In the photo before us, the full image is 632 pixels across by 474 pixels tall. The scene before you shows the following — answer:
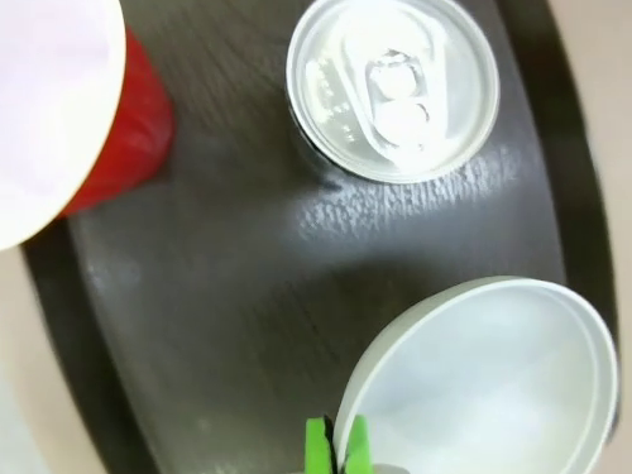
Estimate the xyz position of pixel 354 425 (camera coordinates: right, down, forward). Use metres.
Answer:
(0.011, 0.053, 0.121)

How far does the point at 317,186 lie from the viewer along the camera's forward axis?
212 millimetres

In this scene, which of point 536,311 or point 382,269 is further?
point 382,269

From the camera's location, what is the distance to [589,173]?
23.6 centimetres

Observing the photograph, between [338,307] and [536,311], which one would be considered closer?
[536,311]

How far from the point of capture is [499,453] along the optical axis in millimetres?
154

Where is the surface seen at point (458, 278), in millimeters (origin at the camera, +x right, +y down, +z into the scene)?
(73, 21, 229)

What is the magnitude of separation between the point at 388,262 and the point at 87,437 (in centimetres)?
18.7

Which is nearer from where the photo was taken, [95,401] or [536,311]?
[536,311]

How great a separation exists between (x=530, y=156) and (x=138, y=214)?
7.96 inches

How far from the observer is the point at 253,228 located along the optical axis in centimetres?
21.0

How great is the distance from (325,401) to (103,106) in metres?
0.179

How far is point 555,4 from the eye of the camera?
0.235 meters

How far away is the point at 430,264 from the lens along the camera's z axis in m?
0.224

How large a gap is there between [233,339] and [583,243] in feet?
0.672

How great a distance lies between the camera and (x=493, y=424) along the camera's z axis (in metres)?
0.155

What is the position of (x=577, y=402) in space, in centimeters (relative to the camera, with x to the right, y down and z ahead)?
(10.3, 6.3, 15.1)

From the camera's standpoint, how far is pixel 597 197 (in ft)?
0.788

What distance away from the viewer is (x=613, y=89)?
24.6 centimetres

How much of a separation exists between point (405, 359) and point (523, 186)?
0.135 meters

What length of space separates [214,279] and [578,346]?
0.159m
